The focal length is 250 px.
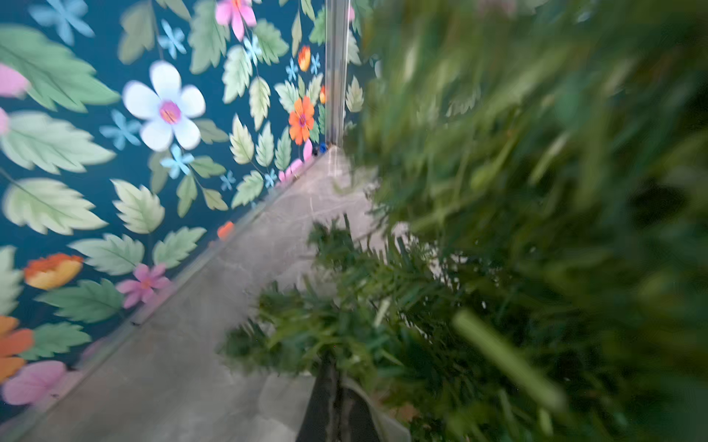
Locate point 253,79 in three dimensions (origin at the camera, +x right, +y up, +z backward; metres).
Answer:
(-0.134, 0.204, -0.376)

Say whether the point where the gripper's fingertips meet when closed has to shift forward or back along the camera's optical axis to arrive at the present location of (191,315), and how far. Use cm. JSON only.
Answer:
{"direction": "forward", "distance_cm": 22.3}

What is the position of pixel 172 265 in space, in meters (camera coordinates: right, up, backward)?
(-0.247, -0.058, -0.362)

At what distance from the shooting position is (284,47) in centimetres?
40.5

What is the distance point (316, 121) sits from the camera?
1.823 feet

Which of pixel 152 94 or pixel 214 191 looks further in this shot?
pixel 214 191

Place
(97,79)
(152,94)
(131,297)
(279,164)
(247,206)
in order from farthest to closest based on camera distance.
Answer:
(279,164)
(247,206)
(131,297)
(152,94)
(97,79)

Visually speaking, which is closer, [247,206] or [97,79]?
[97,79]

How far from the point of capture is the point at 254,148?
0.423m

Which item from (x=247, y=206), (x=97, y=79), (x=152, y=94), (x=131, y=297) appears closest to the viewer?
(x=97, y=79)

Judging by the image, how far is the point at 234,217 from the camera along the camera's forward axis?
1.424 feet

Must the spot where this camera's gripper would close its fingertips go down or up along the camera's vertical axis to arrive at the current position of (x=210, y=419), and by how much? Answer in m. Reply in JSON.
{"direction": "down", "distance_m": 0.136}

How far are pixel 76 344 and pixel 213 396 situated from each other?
178 millimetres

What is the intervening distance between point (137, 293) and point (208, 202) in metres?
0.144

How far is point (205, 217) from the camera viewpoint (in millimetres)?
385

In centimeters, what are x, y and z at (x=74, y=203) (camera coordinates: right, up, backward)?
(-26.4, 1.8, -24.4)

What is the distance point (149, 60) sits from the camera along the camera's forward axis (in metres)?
0.256

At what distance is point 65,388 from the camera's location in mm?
261

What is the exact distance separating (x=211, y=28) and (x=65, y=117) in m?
0.177

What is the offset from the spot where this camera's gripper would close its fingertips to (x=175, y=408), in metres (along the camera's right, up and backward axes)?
(-0.171, -0.129, -0.159)

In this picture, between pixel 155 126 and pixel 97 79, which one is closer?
pixel 97 79

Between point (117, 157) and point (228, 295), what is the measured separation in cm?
19.5

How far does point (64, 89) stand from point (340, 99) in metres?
0.444

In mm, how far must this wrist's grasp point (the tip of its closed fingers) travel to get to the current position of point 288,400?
217

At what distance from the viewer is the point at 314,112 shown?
0.537 metres

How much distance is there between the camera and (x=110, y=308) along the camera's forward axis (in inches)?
12.10

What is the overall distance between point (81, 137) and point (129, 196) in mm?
70
